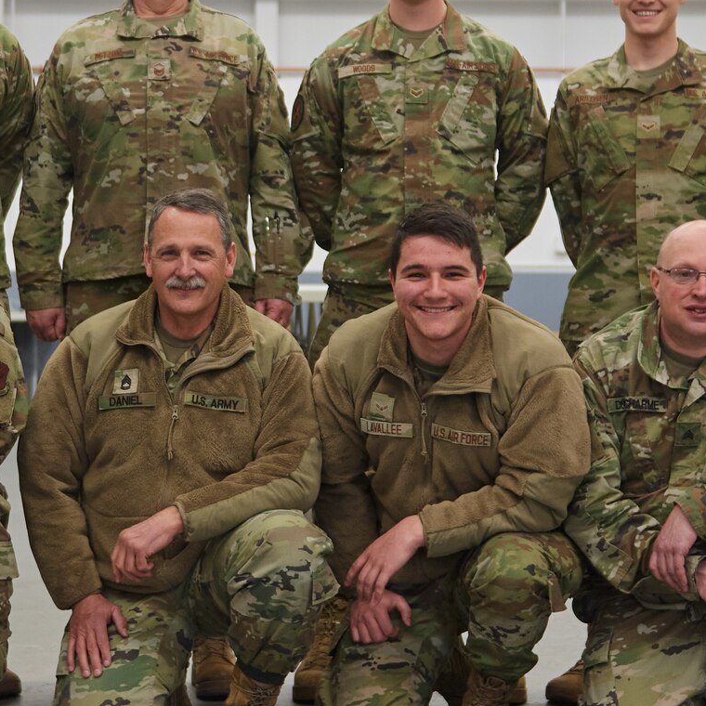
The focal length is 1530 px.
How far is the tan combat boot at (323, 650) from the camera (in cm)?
369.5
